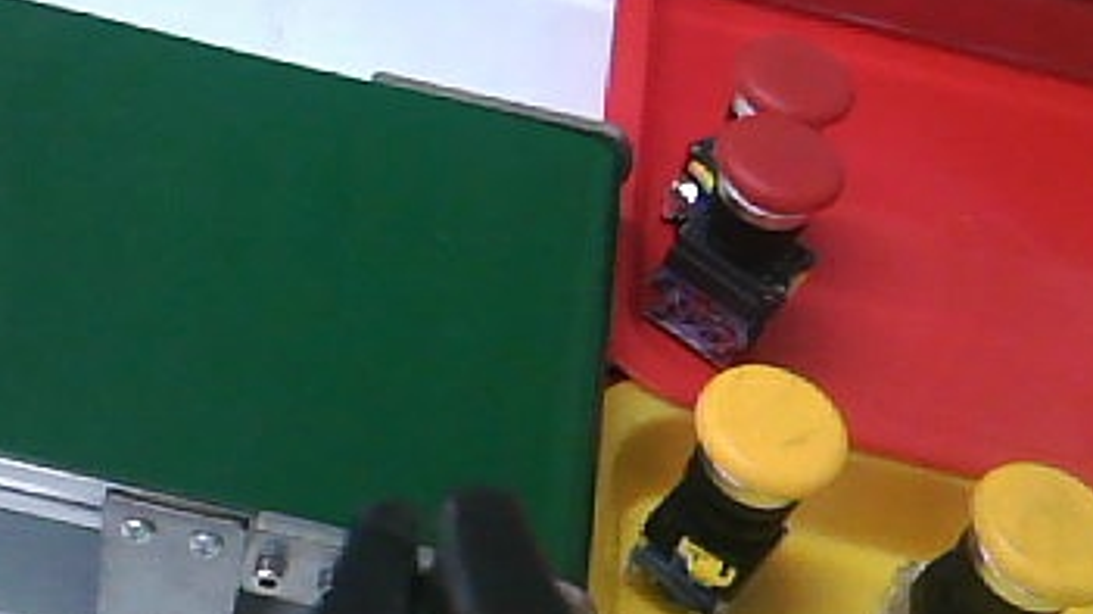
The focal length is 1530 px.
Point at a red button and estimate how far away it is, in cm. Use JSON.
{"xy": [786, 73], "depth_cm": 46.7}
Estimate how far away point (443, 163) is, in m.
0.427
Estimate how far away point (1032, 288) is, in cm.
53.1
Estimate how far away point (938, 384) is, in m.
0.493
